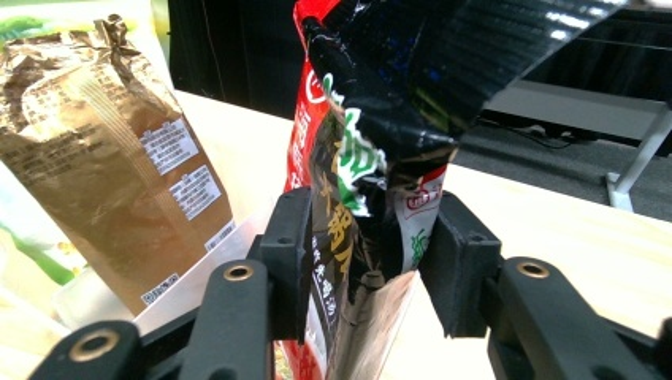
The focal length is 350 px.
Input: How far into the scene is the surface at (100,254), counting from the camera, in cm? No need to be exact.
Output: approximately 18 centimetres
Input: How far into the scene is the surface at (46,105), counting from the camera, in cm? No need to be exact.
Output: approximately 16 centimetres
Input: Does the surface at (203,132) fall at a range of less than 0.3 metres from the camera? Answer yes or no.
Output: no
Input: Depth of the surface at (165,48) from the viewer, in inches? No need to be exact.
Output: approximately 9 inches
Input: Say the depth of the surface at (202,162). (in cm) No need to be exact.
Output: approximately 22 centimetres
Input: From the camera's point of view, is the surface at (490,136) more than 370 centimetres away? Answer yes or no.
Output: no
